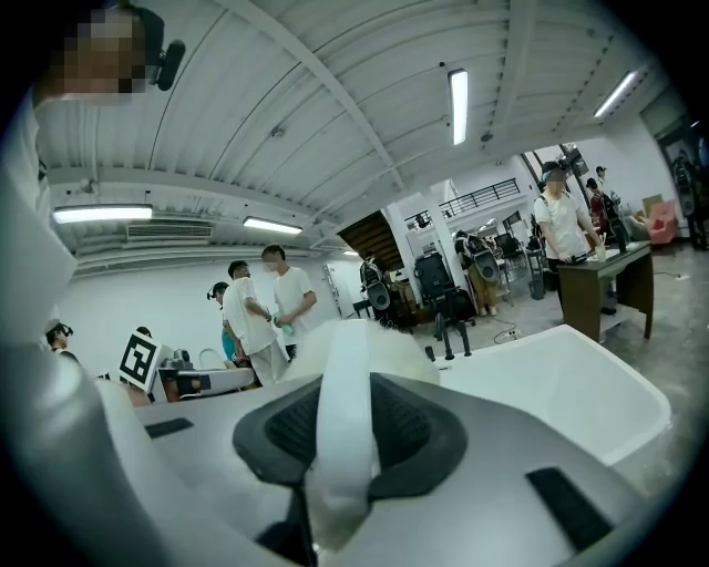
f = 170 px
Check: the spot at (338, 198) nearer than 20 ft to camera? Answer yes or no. yes
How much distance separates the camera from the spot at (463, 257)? 8.4 ft
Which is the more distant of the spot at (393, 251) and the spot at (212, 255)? the spot at (393, 251)
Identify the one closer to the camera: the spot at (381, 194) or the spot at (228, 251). the spot at (228, 251)
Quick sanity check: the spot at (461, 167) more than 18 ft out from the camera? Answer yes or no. no
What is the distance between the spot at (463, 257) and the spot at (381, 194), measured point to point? 6.6 ft
